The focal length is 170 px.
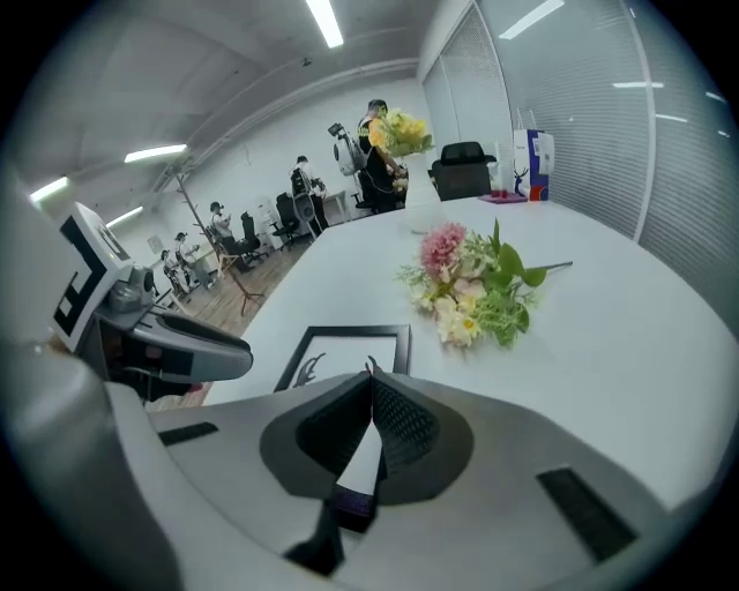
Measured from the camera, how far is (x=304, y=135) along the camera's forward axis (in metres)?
2.716

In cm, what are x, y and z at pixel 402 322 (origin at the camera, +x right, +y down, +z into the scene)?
(3.9, 4.6, 23.3)

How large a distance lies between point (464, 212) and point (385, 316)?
505 mm

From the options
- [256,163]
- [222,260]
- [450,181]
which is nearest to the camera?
[450,181]

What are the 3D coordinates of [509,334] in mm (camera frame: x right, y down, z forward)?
(140, 47, 151)

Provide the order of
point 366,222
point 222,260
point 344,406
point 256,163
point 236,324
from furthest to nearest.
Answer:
point 256,163 → point 236,324 → point 222,260 → point 366,222 → point 344,406

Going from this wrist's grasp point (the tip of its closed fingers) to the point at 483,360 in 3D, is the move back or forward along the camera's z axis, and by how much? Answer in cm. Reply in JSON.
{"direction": "forward", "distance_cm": 5.4}

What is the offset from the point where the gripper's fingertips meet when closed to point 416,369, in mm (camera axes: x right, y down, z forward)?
(53, 35, 70)

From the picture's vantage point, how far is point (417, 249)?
1.282 feet

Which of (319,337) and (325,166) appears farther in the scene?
(325,166)

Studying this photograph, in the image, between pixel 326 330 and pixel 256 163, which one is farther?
pixel 256 163

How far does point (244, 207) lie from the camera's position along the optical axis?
3431mm

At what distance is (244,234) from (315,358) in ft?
16.423

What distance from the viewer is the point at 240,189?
3.213 metres

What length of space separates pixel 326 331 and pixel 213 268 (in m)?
5.925

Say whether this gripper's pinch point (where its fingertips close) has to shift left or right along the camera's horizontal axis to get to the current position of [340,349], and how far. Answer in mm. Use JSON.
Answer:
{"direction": "left", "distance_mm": 37}

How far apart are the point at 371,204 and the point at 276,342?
347.7cm

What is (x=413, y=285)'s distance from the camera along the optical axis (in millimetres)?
238

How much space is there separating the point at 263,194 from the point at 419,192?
4387 mm

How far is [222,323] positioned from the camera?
185.8cm

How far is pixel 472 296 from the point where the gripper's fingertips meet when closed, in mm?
146

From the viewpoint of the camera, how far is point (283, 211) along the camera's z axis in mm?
3399

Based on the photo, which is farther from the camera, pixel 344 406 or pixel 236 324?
pixel 236 324

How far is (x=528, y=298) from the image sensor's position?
0.513ft

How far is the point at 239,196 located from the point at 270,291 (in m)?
3.066

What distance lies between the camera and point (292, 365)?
0.205m

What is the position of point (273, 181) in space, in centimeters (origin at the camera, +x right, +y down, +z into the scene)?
(-223.3, -238.5, 319.7)
